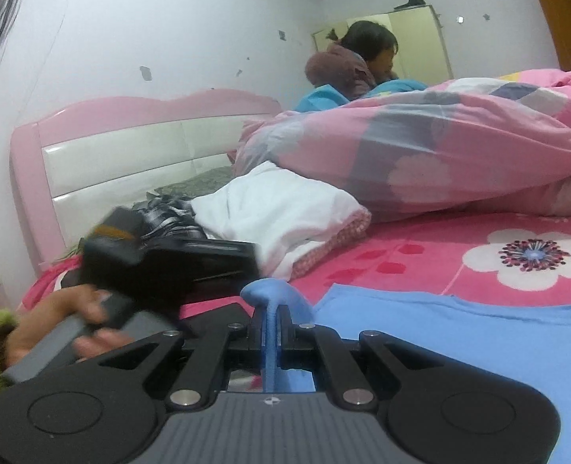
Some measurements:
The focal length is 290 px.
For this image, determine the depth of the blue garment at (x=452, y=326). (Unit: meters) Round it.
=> About 0.26 meters
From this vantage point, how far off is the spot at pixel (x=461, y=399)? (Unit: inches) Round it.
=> About 2 inches
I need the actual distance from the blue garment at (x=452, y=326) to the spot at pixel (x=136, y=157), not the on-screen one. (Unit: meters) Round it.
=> About 1.19 meters
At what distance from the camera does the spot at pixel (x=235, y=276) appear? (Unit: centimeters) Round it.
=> About 21 centimeters
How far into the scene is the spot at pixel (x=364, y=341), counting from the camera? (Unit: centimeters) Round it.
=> About 8 centimeters
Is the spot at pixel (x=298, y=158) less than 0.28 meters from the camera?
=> Nope
